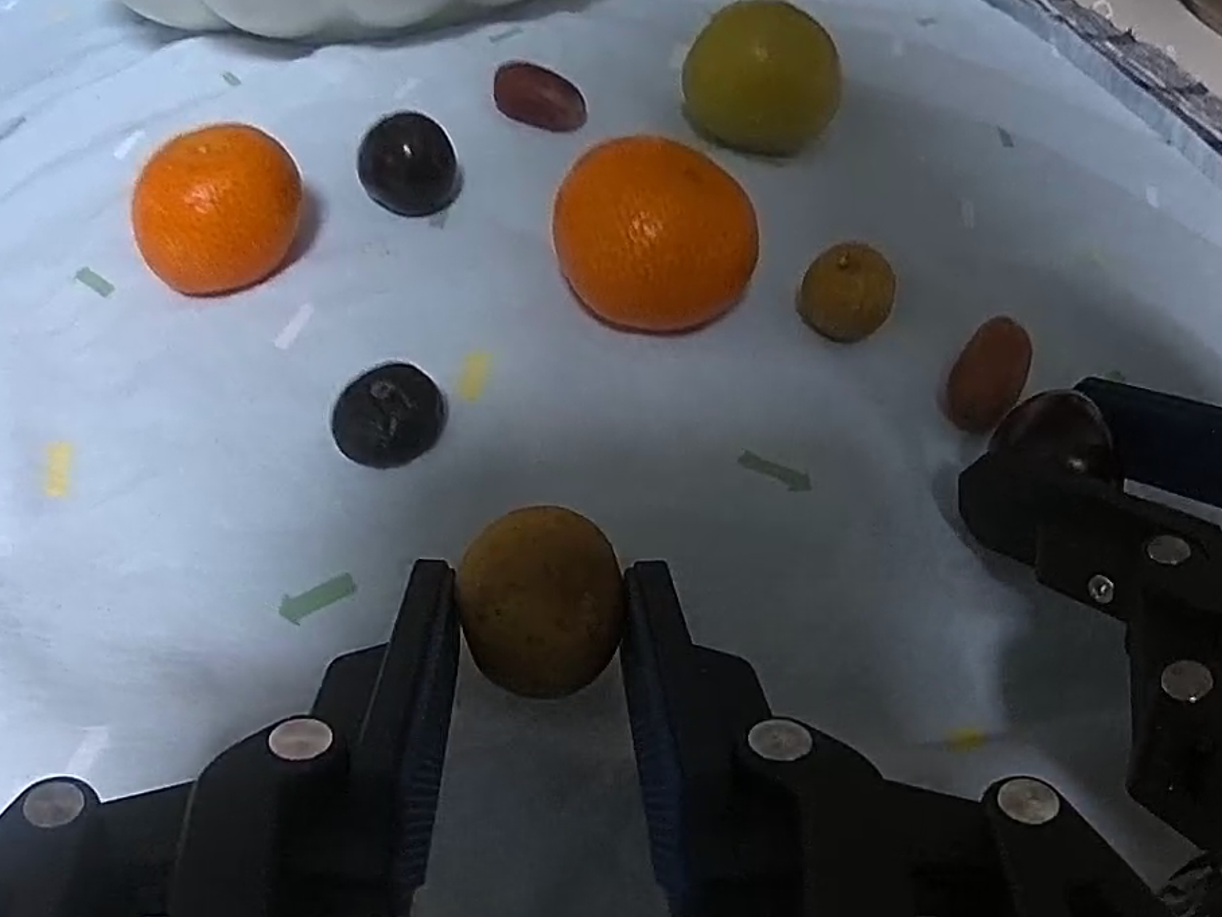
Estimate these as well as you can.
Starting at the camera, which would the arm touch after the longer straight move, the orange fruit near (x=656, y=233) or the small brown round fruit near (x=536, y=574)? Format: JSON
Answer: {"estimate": "the orange fruit"}
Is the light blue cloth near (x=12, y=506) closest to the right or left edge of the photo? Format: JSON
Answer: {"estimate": "left"}
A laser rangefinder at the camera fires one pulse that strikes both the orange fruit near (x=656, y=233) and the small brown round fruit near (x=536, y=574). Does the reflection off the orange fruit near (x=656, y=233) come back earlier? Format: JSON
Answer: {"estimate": "no"}
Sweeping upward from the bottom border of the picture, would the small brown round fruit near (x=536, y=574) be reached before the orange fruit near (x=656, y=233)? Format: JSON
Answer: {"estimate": "yes"}
